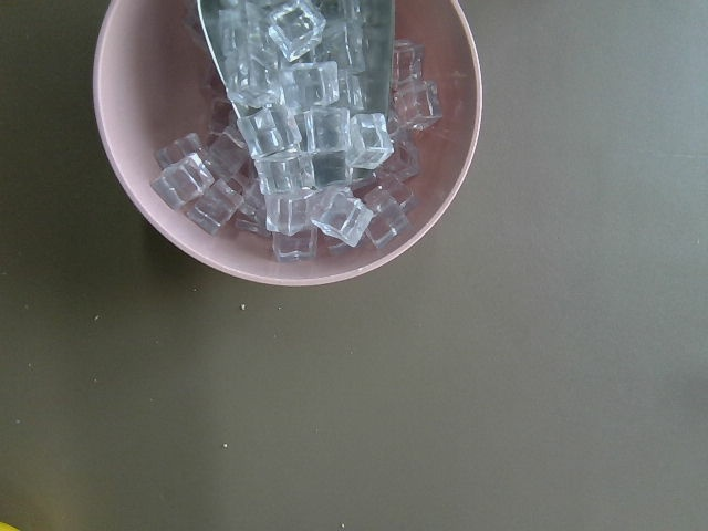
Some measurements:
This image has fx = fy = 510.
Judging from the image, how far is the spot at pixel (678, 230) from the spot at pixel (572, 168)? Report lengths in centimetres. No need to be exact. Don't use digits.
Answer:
ten centimetres
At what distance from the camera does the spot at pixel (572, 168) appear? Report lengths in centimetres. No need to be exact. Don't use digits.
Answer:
thirty-nine centimetres
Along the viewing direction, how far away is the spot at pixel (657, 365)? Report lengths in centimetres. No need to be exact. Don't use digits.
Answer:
forty centimetres
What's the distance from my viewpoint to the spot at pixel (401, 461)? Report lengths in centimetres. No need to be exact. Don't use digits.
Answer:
thirty-eight centimetres
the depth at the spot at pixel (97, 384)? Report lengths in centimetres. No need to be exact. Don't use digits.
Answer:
thirty-five centimetres
